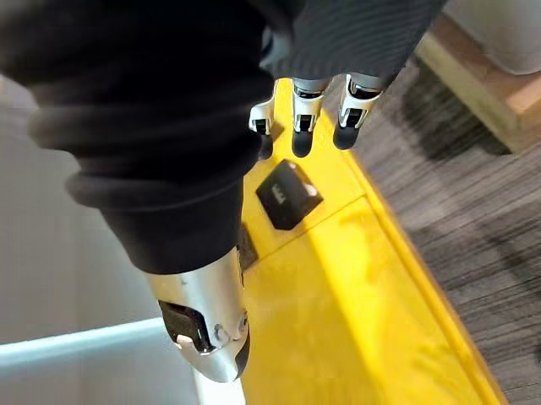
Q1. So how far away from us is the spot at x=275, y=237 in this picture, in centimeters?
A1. approximately 53.6 cm

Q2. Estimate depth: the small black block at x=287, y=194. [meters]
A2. approximately 0.509 m

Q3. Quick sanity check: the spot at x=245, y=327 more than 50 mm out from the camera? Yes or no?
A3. yes

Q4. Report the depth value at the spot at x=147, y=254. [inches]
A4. approximately 2.5 in

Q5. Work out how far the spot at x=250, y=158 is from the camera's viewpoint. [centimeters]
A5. approximately 6.5 cm

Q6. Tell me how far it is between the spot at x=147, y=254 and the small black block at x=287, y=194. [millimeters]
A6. approximately 454 mm

